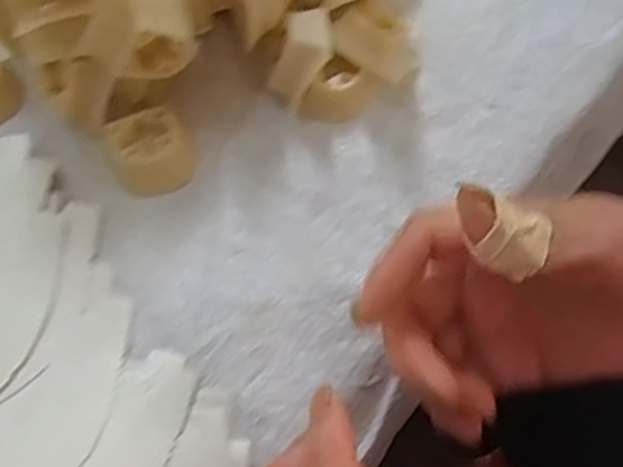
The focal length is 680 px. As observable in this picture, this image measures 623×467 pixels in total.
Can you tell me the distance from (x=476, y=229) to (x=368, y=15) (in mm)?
152

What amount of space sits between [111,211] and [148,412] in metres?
0.092

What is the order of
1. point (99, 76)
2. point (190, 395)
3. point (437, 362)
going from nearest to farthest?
1. point (437, 362)
2. point (190, 395)
3. point (99, 76)

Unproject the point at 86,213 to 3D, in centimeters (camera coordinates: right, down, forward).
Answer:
(-9.8, -0.9, 29.8)

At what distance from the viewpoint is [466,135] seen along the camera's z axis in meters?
0.319

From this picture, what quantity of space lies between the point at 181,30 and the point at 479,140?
14.4 centimetres

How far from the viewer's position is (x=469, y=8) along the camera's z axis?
0.358 metres

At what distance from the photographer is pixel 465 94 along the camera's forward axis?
1.084ft

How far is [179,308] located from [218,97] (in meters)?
0.110

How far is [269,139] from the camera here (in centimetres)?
32.2

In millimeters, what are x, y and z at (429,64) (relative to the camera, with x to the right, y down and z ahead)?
(59, -84, 337)

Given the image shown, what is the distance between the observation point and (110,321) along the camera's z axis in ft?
0.914

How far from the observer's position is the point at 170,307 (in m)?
0.284

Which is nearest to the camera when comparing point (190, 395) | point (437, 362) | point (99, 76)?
point (437, 362)

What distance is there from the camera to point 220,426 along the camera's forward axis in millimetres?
256

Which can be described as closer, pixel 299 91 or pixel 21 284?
pixel 21 284

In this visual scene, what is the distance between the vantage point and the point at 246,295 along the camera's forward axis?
28.6cm

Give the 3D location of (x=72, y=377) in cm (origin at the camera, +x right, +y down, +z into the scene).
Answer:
(-9.3, 5.6, 26.5)

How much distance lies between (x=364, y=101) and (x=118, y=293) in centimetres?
14.1

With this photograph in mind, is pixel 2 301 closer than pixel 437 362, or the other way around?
pixel 437 362

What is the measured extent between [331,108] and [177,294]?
112 mm

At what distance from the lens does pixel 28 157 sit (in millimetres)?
309
